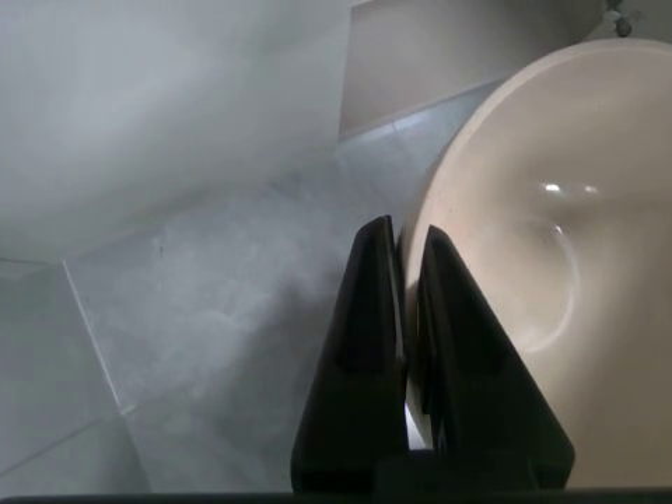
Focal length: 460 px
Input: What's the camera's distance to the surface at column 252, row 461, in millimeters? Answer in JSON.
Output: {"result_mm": 687}
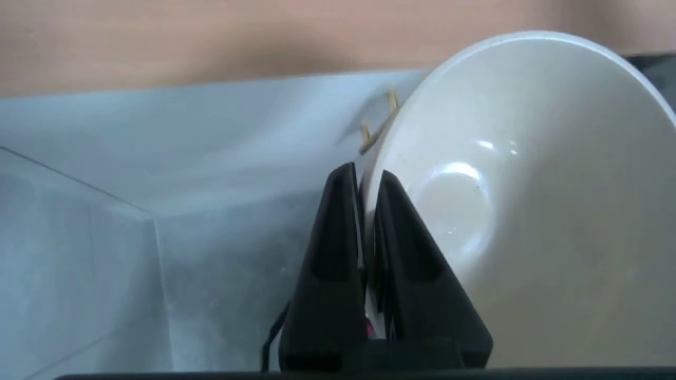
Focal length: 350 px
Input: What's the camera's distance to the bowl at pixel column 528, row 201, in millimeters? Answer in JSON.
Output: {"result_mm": 168}
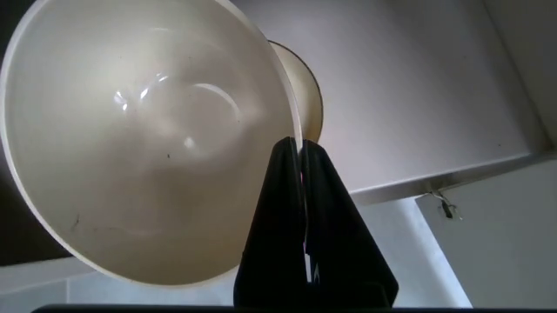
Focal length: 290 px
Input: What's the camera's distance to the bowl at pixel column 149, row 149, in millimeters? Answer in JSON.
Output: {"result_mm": 191}
